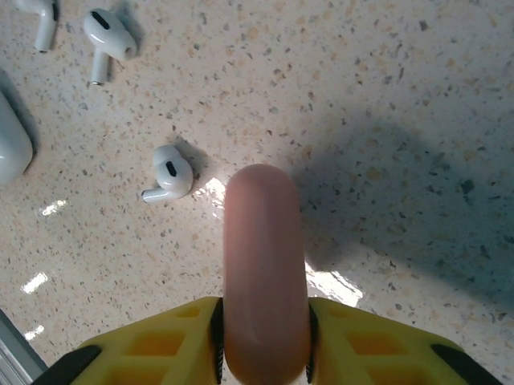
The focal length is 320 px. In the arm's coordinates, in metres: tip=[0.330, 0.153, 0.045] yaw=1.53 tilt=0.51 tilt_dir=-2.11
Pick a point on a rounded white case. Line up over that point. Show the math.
Rounded white case: at (10, 144)
Spot straight below the gripper: (262, 312)
Offset right in the image ≈ -0.174 m
Offset up in the image ≈ 0.045 m
Image right, in the arm's axes = (cos(yaw), sin(yaw)) = (cos(1.53), sin(1.53)) = (0.041, 0.999)
Image up, in the arm's axes = (-sin(yaw), cos(yaw)) = (-0.999, 0.041)
Move = offset right · image right + offset up · image up = -0.174 · (0.041, 0.999) + 0.045 · (-0.999, 0.041) = (-0.052, -0.172) m
Goal = tip + move = (0.330, 0.153) + (-0.052, -0.172) = (0.278, -0.019) m
Length of the move = √((-0.052)² + (-0.172)²) = 0.180 m
Lined up before moving (within 0.02 m)? 0.180 ≥ 0.02, so no
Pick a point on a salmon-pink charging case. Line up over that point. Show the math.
Salmon-pink charging case: at (261, 241)
Spot straight below the gripper: (262, 312)
Offset right in the image ≈ 0.004 m
Offset up in the image ≈ 0.026 m
Image right, in the arm's axes = (cos(yaw), sin(yaw)) = (cos(1.53), sin(1.53)) = (0.041, 0.999)
Image up, in the arm's axes = (-sin(yaw), cos(yaw)) = (-0.999, 0.041)
Move = offset right · image right + offset up · image up = 0.004 · (0.041, 0.999) + 0.026 · (-0.999, 0.041) = (-0.026, 0.005) m
Goal = tip + move = (0.330, 0.153) + (-0.026, 0.005) = (0.304, 0.158) m
Length of the move = √((-0.026)² + 0.005²) = 0.026 m
Lined up before moving (within 0.02 m)? 0.026 ≥ 0.02, so no
